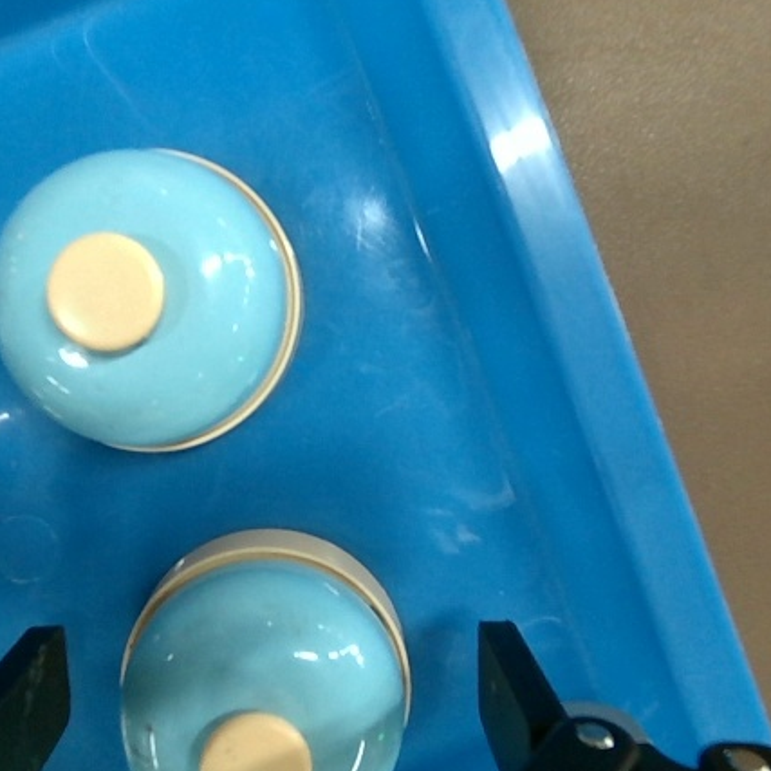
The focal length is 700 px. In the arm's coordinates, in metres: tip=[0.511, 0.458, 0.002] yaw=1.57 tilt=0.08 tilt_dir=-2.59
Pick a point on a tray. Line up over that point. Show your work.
Tray: pixel (461, 432)
Going straight down, the gripper lands at: (272, 636)
Error right in the picture ≈ 0.045 m
Error up in the picture ≈ 0.048 m
Picture right, in the arm's axes = (cos(yaw), sin(yaw)) = (cos(1.57), sin(1.57)) = (0.001, 1.000)
Picture up, in the arm's axes = (-sin(yaw), cos(yaw)) = (-1.000, 0.001)
Move = error right × picture right + error up × picture up = 0.045 × (0.001, 1.000) + 0.048 × (-1.000, 0.001) = (-0.048, 0.045) m
New position = tip + move = (0.511, 0.458) + (-0.048, 0.045) = (0.463, 0.503) m
Length of the move = √((-0.048)² + 0.045²) = 0.066 m
Lined up before the move (within 0.02 m)? 0.066 ≥ 0.02, so no
